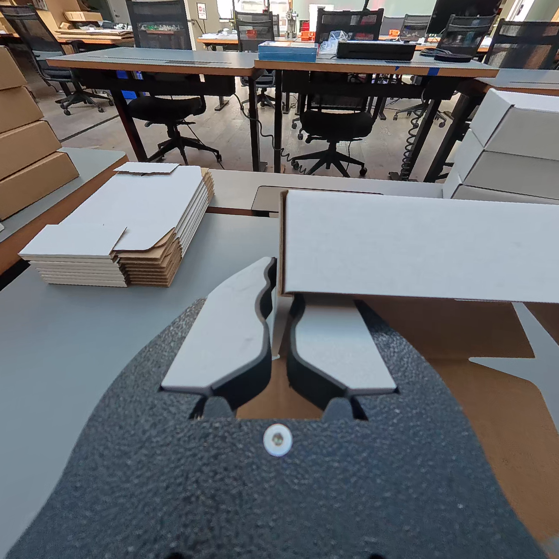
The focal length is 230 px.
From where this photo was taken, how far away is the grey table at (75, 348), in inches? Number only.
9.5
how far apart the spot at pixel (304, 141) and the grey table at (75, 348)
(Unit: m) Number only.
3.084
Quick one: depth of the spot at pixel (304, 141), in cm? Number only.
276.5
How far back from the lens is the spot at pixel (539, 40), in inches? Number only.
61.0
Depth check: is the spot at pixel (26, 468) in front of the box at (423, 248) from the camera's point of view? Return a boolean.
false
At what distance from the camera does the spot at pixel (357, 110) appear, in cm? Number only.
191.7
